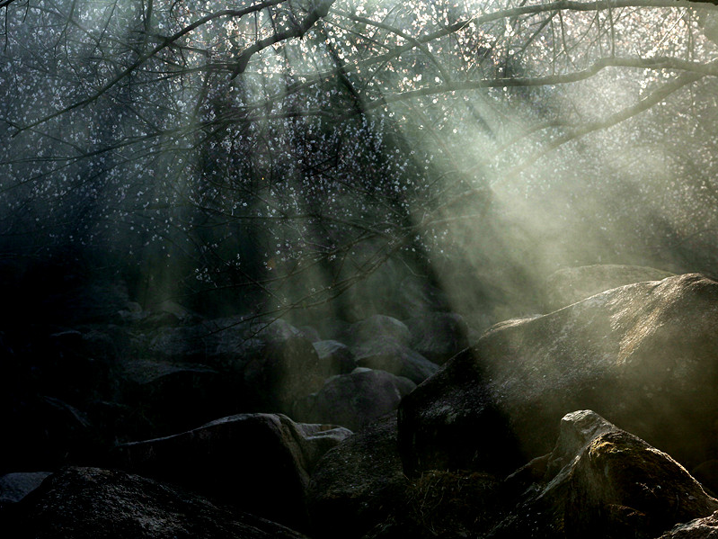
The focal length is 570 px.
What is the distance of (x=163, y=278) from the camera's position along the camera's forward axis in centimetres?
2013

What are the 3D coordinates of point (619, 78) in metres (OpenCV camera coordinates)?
(9.87, -7.22, 21.74)

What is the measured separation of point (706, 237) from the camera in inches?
811

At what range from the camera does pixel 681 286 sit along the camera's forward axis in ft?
10.6

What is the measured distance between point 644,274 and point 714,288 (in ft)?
11.6

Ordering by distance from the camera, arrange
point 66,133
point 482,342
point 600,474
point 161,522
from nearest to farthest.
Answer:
point 600,474 → point 161,522 → point 482,342 → point 66,133

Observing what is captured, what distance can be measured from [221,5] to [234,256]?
7550 mm

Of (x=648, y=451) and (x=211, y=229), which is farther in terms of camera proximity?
(x=211, y=229)

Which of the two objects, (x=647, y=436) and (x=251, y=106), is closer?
(x=647, y=436)

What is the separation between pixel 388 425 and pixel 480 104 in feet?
48.1

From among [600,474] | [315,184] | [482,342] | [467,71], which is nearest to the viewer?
[600,474]

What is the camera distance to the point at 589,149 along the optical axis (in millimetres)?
22758

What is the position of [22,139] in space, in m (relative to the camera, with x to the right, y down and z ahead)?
(-11.57, -4.45, 19.74)

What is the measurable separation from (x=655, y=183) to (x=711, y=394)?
22.1 m

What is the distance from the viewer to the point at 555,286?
687cm

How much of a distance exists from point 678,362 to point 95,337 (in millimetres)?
13797

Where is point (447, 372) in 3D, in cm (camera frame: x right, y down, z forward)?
(64, 75, 416)

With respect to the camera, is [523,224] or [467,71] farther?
[523,224]

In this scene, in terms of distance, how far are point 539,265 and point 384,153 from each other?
21.8 ft

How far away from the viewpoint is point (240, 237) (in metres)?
19.0

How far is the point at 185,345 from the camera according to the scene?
13.6m

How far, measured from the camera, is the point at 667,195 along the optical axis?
72.8ft

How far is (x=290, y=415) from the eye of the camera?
12.1 meters
